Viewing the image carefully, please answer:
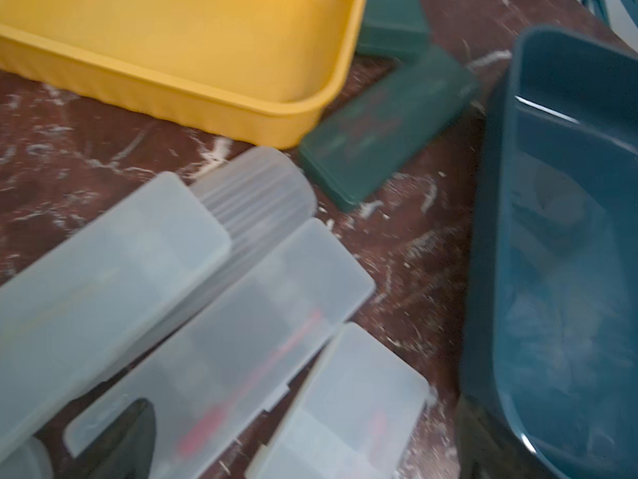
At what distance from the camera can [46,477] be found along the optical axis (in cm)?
19.6

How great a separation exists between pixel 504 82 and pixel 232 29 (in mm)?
263

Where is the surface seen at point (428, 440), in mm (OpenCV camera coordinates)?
(74, 127, 253)

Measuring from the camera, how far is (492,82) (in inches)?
15.58

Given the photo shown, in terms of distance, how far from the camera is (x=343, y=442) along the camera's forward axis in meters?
0.221

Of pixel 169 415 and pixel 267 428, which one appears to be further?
pixel 267 428

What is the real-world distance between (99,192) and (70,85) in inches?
3.44

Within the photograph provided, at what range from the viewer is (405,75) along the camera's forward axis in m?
0.337

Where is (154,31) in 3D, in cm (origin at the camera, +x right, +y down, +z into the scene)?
(-16.1, -19.0, 32.1)

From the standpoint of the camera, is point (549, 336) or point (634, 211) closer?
point (549, 336)

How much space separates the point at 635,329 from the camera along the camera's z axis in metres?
0.313

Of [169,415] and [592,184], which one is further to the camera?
[592,184]

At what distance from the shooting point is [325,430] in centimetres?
22.2

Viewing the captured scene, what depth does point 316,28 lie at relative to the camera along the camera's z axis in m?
0.359

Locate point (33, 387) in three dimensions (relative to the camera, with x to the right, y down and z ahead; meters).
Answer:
(-0.150, 0.072, 0.182)

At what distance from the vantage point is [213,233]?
22.5cm

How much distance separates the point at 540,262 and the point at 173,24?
1.324ft

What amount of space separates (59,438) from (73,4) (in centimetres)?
35.0

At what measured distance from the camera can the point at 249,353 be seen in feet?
0.763

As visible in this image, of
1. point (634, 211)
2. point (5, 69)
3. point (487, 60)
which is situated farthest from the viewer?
point (487, 60)

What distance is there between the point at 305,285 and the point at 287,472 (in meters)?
0.104

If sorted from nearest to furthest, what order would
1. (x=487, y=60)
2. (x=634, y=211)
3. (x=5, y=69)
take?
(x=5, y=69) < (x=634, y=211) < (x=487, y=60)

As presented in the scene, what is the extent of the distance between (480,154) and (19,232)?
40.4cm
